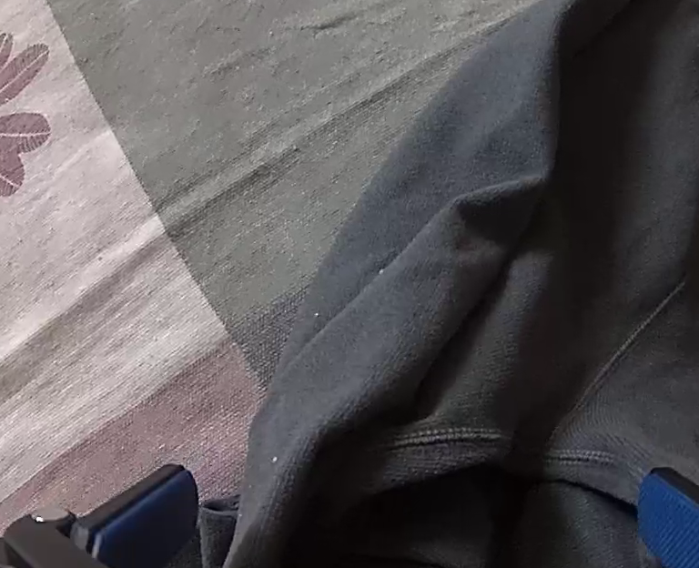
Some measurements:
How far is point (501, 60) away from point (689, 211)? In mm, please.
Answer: About 104 mm.
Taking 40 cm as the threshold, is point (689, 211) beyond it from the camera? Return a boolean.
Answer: false
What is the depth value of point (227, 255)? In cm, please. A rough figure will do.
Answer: Depth: 28 cm.
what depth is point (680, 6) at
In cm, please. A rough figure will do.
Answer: 30 cm from the camera.
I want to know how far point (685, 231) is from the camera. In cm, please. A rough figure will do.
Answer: About 27 cm.
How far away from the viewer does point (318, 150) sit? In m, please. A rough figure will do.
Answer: 0.29 m, roughly.
